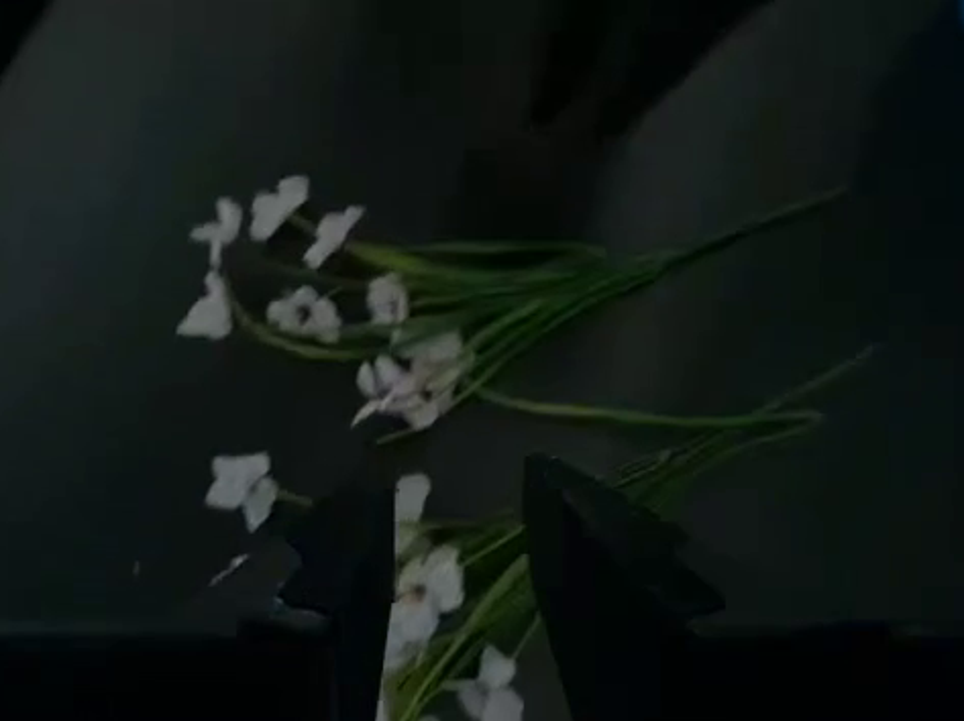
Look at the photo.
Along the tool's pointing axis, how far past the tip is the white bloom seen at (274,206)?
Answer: 274 millimetres
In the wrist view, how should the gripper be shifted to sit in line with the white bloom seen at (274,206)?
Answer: left 82 millimetres, up 18 millimetres
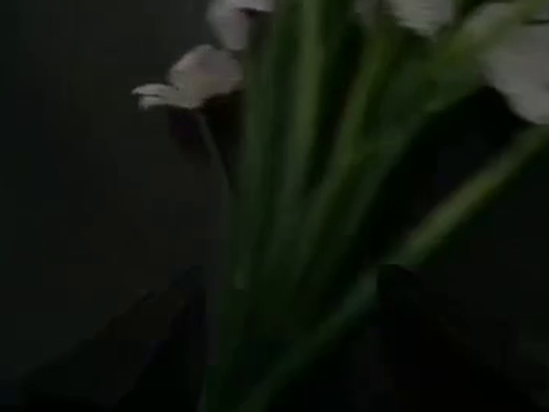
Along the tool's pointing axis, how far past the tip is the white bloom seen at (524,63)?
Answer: 52 millimetres
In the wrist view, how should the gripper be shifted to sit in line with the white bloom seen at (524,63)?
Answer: right 68 millimetres, up 41 millimetres
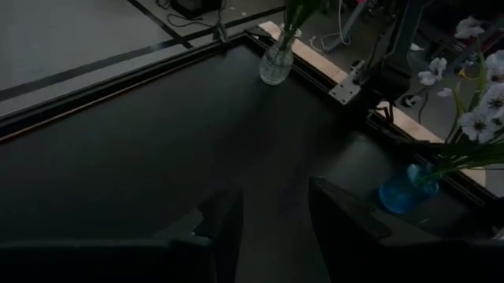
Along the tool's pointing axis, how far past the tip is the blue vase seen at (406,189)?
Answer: 309 millimetres
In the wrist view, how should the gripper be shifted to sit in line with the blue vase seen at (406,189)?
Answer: right 267 millimetres, down 181 millimetres
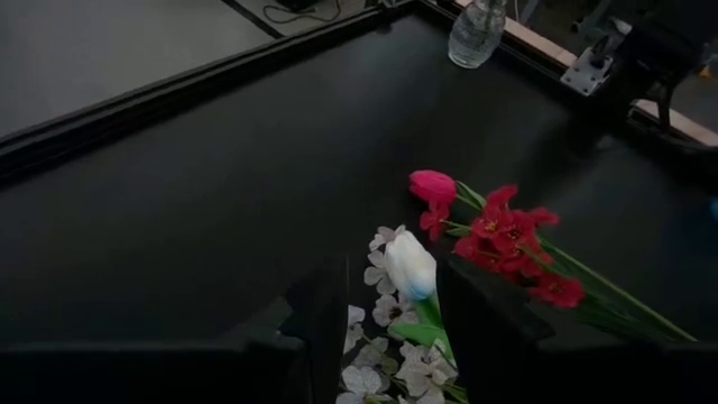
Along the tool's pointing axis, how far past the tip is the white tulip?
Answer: 125 millimetres
